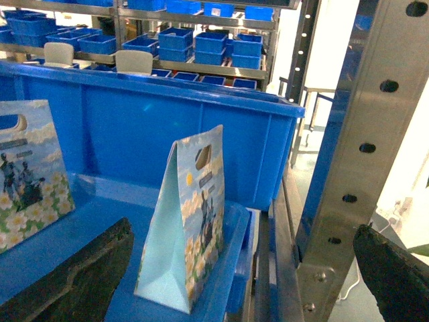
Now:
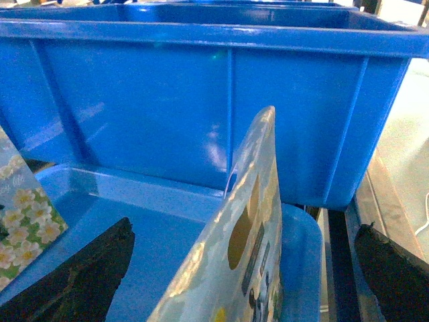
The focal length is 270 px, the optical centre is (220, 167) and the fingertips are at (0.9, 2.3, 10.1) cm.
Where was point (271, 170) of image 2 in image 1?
[219, 154]
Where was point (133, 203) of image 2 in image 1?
[120, 199]
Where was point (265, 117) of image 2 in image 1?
[217, 127]
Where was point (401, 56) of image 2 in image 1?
[286, 115]
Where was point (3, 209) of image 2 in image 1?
[43, 181]
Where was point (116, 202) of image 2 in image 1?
[107, 199]
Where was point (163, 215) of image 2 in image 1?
[141, 207]
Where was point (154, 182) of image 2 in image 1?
[139, 184]
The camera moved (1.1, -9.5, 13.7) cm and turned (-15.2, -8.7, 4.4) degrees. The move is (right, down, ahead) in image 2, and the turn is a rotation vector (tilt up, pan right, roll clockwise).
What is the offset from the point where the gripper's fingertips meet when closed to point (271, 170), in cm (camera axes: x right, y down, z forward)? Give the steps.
In image 1: (219, 154)
Lens distortion: small
Corrected for the turn = (219, 154) rotated by (15.2, 8.7, -4.4) degrees = (258, 77)
Disparity in y = 77 - 170 = -93 px
Pixels from centre = 77 - 167 = -90 px
Depth = (focal length · move down - pixels from centre · move ahead) / disparity = (270 · (-9.5) - (-90) · 13.7) / (-93) = (-2565 - (-1233)) / (-93) = -1332 / (-93) = 14.3 cm
Right of the camera = (x - centre x) · depth / focal length = (271 - 220) · 14.3 / 270 = 2.7 cm
Down from the camera = (y - centre y) · depth / focal length = (170 - 167) · 14.3 / 270 = 0.2 cm
Offset = (right, down, depth) - fingertips = (2.7, 0.2, 14.3) - (0.9, 2.3, 10.1) = (1.8, -2.1, 4.2) cm
Between the fingers? no
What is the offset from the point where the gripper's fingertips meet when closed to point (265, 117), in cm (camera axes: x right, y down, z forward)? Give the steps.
In image 1: (217, 127)
Lens distortion: small
Corrected for the turn = (217, 127) rotated by (15.2, 8.7, -4.4) degrees = (254, 47)
Disparity in y = 47 - 117 = -70 px
Pixels from centre = 47 - 167 = -120 px
Depth = (focal length · move down - pixels from centre · move ahead) / disparity = (270 · (-9.5) - (-120) · 13.7) / (-70) = (-2565 - (-1644)) / (-70) = -921 / (-70) = 13.2 cm
Right of the camera = (x - centre x) · depth / focal length = (265 - 220) · 13.2 / 270 = 2.2 cm
Down from the camera = (y - centre y) · depth / focal length = (117 - 167) · 13.2 / 270 = -2.4 cm
Offset = (right, down, depth) - fingertips = (2.2, -2.4, 13.2) - (0.9, 2.3, 10.1) = (1.3, -4.7, 3.1) cm
Between the fingers? no
